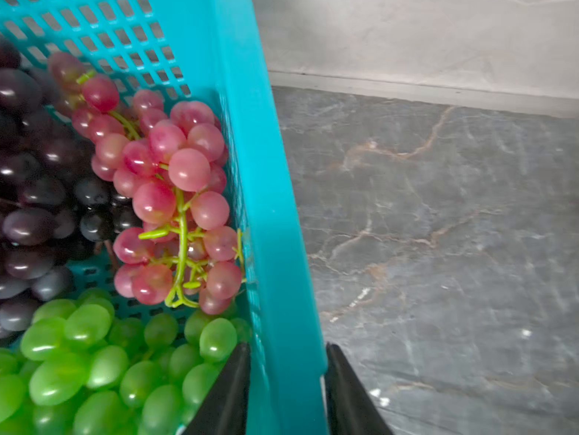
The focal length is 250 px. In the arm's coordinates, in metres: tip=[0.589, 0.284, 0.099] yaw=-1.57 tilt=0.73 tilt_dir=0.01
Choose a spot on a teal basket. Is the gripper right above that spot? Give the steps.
Teal basket: pixel (178, 43)
Going straight down, the gripper lands at: (291, 355)
Gap right in the picture ≈ -0.065 m
Gap up in the picture ≈ 0.149 m
Picture right, in the arm's axes = (cos(yaw), sin(yaw)) = (cos(-1.57), sin(-1.57)) = (0.001, -1.000)
Picture up, in the arm's axes = (-sin(yaw), cos(yaw)) = (1.000, 0.001)
Move = gap right × picture right + gap up × picture up = -0.065 × (0.001, -1.000) + 0.149 × (1.000, 0.001) = (0.149, 0.065) m
New position = tip + move = (0.589, 0.284) + (0.149, 0.065) = (0.738, 0.349) m
Distance to move = √(0.149² + 0.065²) = 0.163 m
Lined up (within 0.02 m)? 0.163 ≥ 0.02, so no
